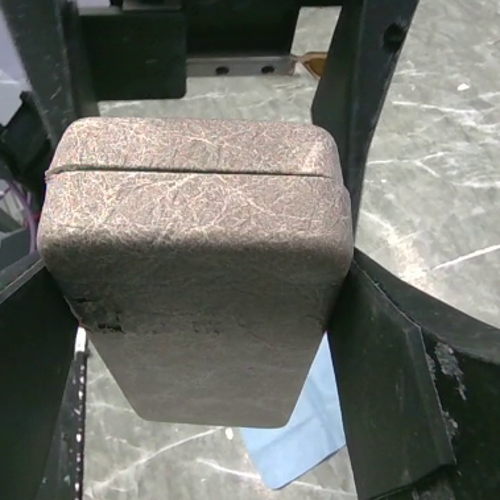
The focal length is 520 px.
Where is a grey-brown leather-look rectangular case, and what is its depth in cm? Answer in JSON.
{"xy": [194, 238], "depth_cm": 10.1}
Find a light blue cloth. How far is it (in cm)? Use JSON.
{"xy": [285, 451], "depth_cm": 38.5}
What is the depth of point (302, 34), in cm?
67.0
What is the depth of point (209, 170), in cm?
11.0
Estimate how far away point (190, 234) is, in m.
0.101
